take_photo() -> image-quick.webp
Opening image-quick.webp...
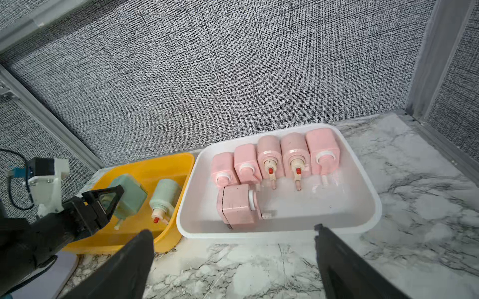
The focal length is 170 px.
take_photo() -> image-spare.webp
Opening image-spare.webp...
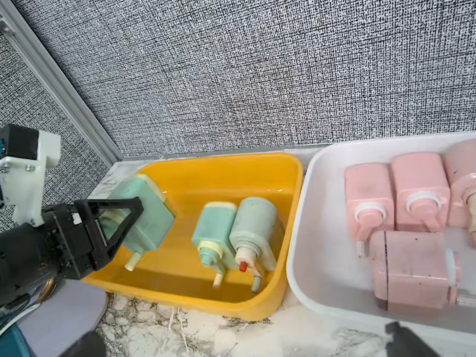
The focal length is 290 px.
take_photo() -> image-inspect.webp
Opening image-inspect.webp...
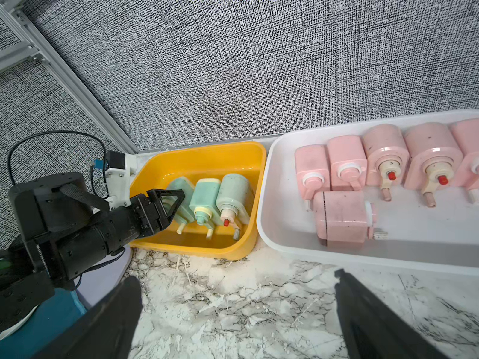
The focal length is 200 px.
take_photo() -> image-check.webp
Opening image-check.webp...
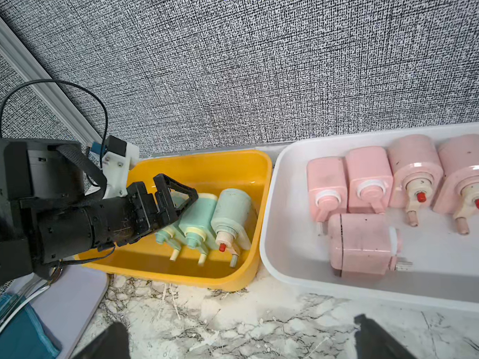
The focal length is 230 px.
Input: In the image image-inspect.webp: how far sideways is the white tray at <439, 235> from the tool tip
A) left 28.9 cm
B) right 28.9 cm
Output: B
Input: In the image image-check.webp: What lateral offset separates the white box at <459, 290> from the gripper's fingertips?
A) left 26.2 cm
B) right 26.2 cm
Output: B
